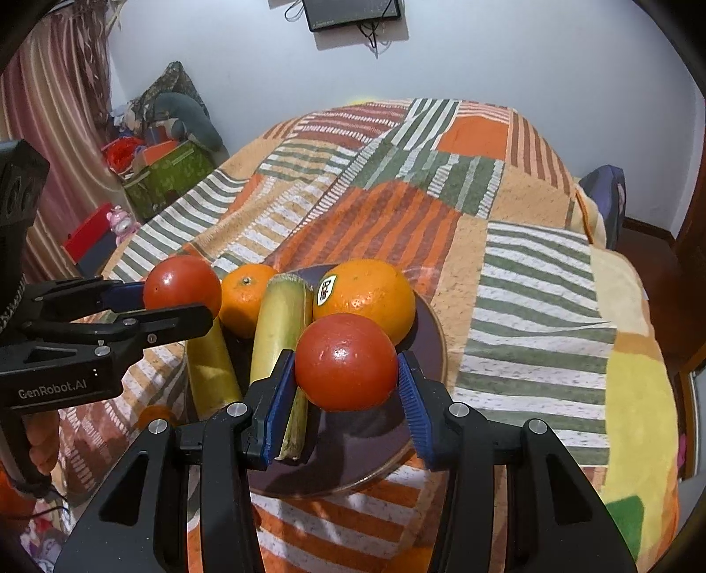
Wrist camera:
Question: Please report the distance between the lens and the toy seen at 122,225.
Answer: The depth is 27.8 inches.

Question: Does the sticker seen at 326,290 fall at a range of less than 10 inches from the camera?
Answer: Yes

Question: Calculate the distance from the toy seen at 122,225 to the sticker seen at 326,290.
Answer: Somewhere around 38.5 inches.

Question: For this image, determine the depth of pixel 352,456.
Answer: Pixel 352,456 sits about 5.1 inches away.

